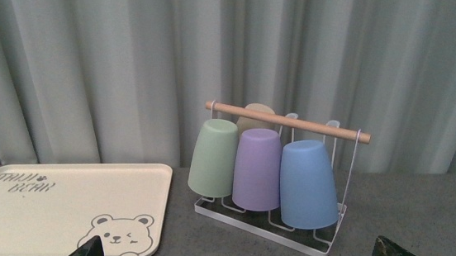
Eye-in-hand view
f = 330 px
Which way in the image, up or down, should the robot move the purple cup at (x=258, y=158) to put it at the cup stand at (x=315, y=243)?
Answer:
down
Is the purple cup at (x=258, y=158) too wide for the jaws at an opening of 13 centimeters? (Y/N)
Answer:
N
